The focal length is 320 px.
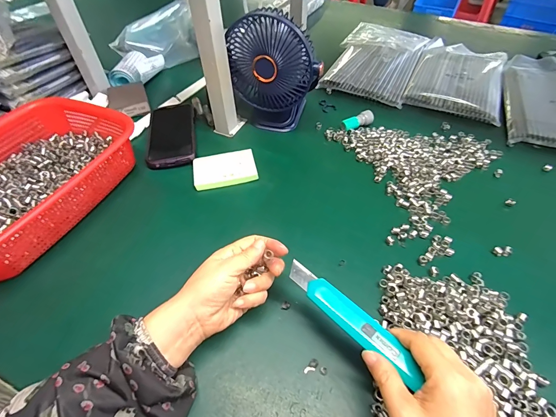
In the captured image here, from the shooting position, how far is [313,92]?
26.59 inches

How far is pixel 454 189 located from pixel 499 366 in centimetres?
26.8

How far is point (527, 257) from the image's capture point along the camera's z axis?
0.410 meters

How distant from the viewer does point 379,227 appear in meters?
0.431

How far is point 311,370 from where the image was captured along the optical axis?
0.313 metres

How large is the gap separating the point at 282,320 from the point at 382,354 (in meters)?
0.119

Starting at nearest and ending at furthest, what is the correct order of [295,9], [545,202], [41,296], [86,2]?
1. [41,296]
2. [545,202]
3. [295,9]
4. [86,2]

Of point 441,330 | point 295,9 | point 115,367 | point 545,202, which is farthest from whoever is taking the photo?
point 295,9

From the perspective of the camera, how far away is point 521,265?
40.5 cm

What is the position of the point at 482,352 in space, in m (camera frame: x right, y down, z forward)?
(0.209, 0.147, 0.314)

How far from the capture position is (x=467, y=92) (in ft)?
2.100

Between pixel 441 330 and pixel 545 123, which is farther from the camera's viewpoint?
pixel 545 123

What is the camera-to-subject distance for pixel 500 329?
32.7 cm

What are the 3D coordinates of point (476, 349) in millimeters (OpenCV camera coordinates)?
(204, 144, 317)

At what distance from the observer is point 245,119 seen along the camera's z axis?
61.5 centimetres

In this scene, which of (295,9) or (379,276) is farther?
(295,9)

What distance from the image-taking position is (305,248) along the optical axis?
1.367 feet

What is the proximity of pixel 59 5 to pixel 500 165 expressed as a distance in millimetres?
771

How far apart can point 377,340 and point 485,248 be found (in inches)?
10.36

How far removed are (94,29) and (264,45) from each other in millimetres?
1329

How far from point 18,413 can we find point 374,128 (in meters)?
0.584

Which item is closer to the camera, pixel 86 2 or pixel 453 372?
pixel 453 372

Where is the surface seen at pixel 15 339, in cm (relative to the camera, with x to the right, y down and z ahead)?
(-27.4, 13.7, 34.5)
